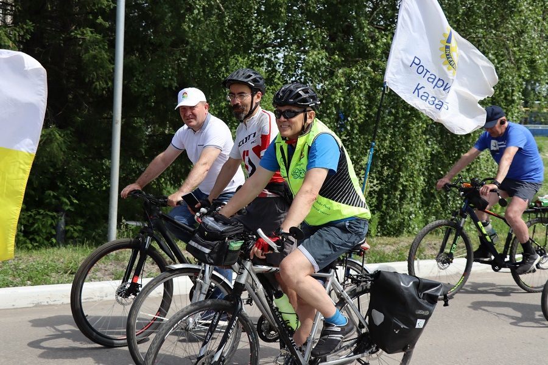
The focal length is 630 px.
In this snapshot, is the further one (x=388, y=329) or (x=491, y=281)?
(x=491, y=281)

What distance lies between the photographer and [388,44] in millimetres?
10703

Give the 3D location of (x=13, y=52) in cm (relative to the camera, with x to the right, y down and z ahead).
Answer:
(-184, -92, 445)

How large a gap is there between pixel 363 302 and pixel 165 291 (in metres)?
1.41

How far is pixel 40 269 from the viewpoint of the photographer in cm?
652

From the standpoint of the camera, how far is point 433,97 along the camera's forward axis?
23.8ft

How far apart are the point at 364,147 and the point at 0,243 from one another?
7.86 meters

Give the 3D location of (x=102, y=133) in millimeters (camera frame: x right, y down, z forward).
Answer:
(-3080, -881, 11328)

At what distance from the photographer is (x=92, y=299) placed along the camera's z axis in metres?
5.46

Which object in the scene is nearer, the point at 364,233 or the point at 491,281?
the point at 364,233

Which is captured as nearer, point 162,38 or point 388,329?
point 388,329

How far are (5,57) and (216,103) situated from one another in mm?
6662

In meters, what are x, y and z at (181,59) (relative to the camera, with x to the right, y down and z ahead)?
(-1.58, -2.11, 10.82)

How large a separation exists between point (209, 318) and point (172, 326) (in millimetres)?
270

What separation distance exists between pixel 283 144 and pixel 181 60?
7.18 meters

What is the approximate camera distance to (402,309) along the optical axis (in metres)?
3.99

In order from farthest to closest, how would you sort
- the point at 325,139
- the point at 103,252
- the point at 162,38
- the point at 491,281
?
the point at 162,38 → the point at 491,281 → the point at 103,252 → the point at 325,139

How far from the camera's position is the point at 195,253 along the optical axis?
12.2 ft

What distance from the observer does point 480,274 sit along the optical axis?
797cm

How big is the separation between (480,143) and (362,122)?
3819 millimetres

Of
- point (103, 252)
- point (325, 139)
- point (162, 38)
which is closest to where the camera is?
point (325, 139)

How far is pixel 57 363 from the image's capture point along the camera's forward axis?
4.51 meters

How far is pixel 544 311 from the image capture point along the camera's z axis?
5.95m
